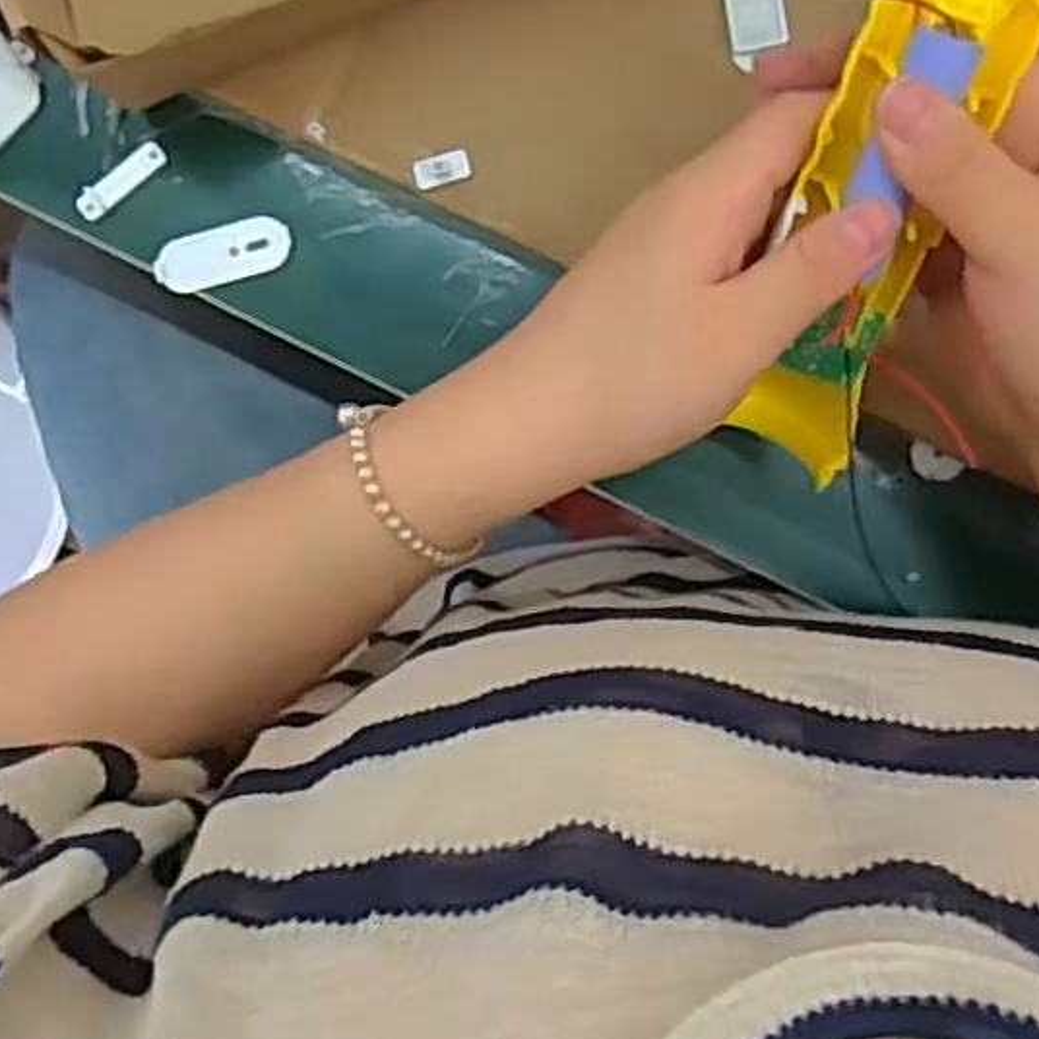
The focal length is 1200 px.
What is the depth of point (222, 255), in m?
0.44
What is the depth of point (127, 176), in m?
0.44
